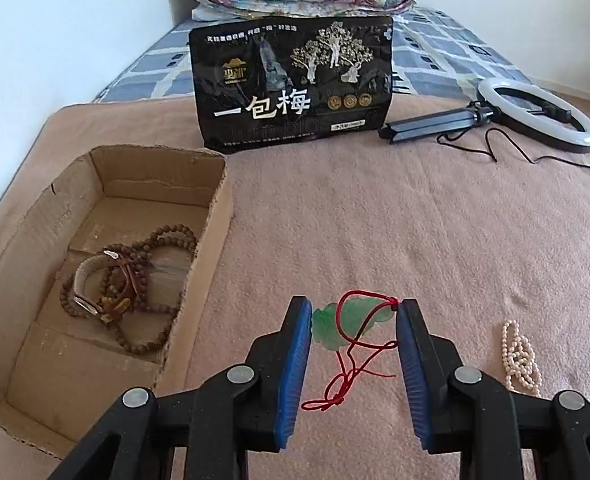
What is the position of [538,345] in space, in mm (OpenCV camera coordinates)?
(195, 91, 228)

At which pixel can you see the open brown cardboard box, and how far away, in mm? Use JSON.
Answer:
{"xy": [214, 224], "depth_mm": 263}

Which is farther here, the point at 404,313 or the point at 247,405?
the point at 404,313

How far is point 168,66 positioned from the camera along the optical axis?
66.0 centimetres

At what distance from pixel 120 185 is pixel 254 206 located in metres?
0.15

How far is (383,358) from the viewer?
0.772 ft

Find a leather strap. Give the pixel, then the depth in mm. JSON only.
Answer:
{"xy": [85, 287], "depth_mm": 269}

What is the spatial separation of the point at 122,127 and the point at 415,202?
1.341 feet

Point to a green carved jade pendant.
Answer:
(330, 330)

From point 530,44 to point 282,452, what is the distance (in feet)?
6.62

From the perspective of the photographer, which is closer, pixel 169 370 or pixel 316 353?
pixel 169 370

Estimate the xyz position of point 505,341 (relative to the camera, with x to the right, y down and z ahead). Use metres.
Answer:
(0.162, 0.083, 0.232)

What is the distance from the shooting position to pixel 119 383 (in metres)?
0.22

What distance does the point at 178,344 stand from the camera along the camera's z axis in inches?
7.75

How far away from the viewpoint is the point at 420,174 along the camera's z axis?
0.38 meters

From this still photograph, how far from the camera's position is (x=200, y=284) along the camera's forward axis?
243mm

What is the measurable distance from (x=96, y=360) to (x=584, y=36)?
2.32 meters

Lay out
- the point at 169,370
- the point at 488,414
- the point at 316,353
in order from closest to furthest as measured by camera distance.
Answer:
the point at 488,414 → the point at 169,370 → the point at 316,353

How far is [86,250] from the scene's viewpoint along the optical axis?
292 millimetres

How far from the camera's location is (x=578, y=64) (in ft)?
4.35
